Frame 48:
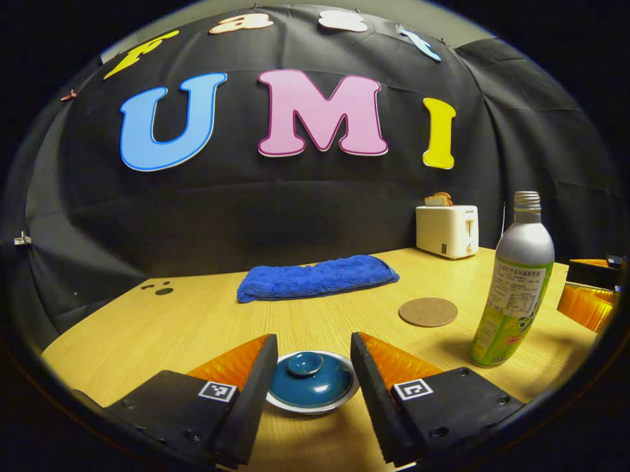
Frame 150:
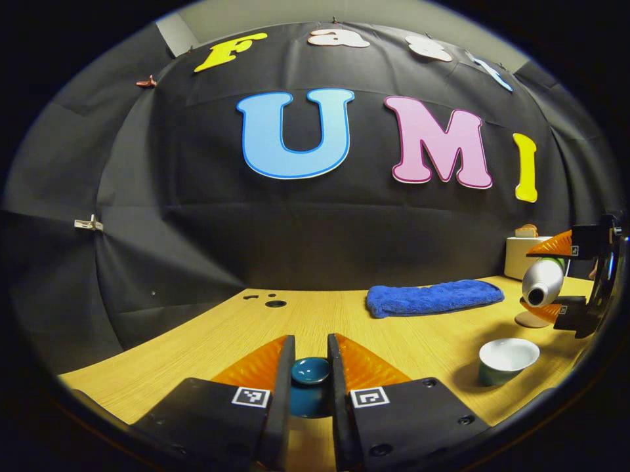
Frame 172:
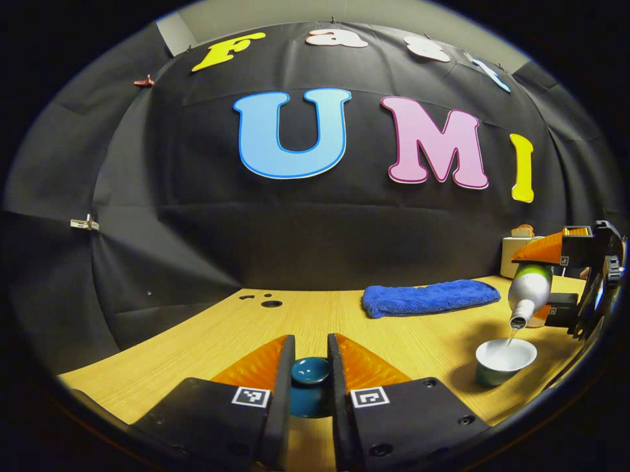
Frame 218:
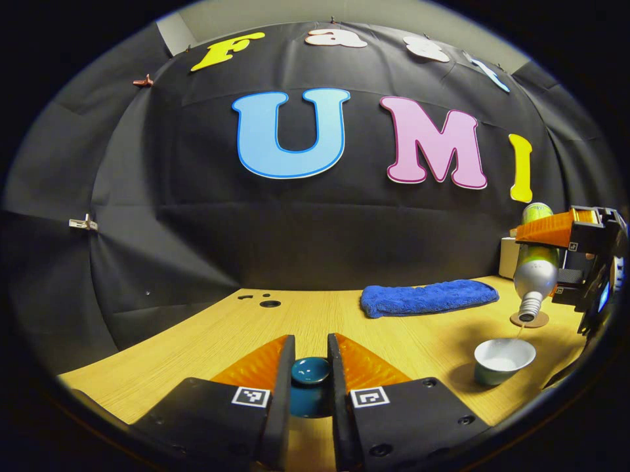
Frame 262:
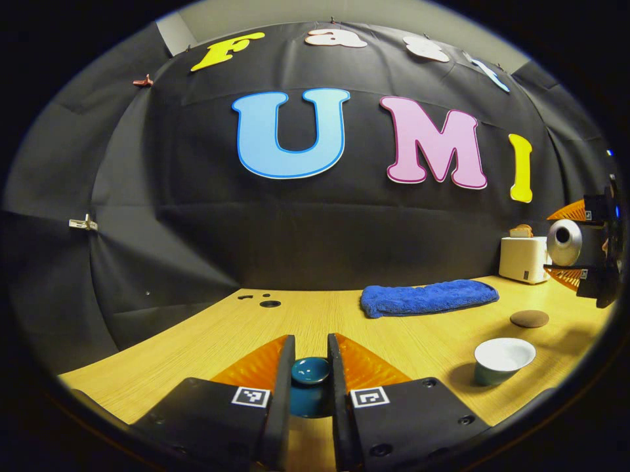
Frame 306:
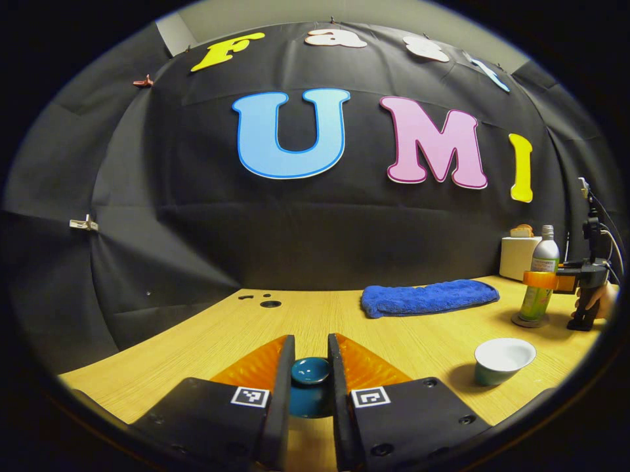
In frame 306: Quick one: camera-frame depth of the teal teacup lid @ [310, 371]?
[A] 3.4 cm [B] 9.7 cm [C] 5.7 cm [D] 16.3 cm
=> B
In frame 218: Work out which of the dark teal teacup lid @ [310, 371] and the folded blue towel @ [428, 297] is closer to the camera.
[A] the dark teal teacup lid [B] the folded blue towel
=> A
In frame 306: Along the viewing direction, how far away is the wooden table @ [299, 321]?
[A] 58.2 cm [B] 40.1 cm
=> B
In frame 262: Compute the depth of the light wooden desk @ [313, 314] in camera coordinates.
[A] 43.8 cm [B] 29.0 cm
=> A
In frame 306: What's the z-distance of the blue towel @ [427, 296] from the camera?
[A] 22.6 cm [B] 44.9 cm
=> B
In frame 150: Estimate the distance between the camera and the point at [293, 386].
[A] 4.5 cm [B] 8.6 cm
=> B
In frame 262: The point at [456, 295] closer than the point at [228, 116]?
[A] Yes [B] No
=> A
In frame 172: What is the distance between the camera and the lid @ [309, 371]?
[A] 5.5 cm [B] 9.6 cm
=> B
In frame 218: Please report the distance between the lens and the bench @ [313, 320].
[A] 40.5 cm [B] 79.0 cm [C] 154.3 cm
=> A
